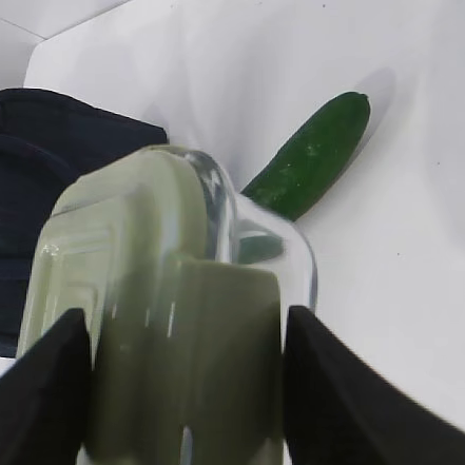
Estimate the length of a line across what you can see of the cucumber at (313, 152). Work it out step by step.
Physical span ≈ 4.2 cm
Opposite edges: (293, 134), (339, 175)
Span in pixels = √((339 - 293)² + (175 - 134)²) = 62 px
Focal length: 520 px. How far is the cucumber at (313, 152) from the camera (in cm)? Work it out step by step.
Depth = focal length · physical span / span in pixels = 520 · 4.2 / 62 = 35.2 cm
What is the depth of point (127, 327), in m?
0.11
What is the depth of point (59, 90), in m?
0.81
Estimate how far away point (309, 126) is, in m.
0.34
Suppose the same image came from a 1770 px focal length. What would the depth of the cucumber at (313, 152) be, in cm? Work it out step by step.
Depth = focal length · physical span / span in pixels = 1770 · 4.2 / 62 = 119.9 cm
